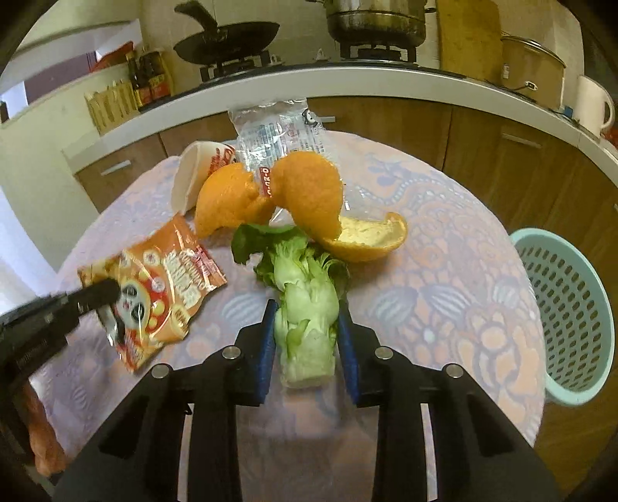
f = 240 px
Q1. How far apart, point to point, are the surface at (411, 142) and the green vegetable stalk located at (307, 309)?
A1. That's roughly 0.424 metres.

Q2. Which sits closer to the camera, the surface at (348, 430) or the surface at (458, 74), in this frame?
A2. The surface at (348, 430) is closer.

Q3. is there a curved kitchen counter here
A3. yes

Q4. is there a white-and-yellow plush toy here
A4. no

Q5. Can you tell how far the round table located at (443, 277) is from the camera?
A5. 0.154 metres or so.

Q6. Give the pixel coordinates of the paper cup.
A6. (193, 174)

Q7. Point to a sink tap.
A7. I don't see any sink tap in this image.

